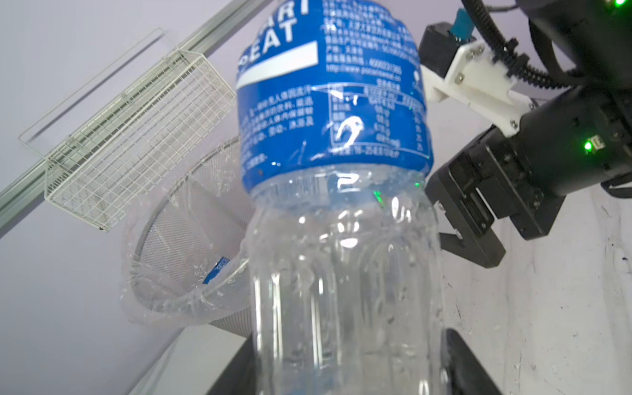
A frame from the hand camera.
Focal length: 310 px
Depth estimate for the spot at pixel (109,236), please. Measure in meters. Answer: roughly 0.650 m
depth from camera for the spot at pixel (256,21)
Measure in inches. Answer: roughly 25.5 in
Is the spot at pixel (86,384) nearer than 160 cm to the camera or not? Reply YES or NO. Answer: YES
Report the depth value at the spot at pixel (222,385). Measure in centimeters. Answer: roughly 7.8 cm
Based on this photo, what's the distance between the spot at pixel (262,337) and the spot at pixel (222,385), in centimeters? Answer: roughly 1.9 cm
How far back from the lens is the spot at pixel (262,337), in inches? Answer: roughly 2.7 in
